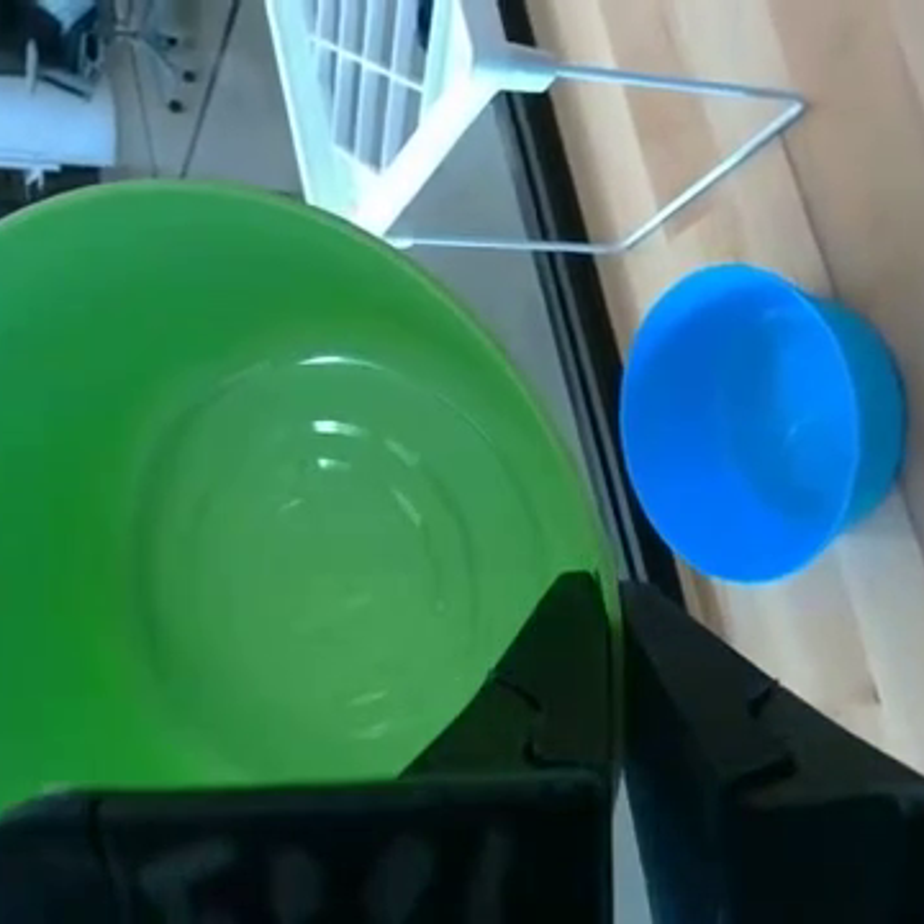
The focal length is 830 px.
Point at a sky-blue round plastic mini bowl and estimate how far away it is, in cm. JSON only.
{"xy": [761, 383], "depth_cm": 35.2}
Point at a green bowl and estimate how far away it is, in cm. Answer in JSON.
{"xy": [196, 527], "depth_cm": 14.8}
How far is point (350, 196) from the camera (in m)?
0.325
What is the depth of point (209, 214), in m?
0.106
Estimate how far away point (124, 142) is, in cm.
518.9
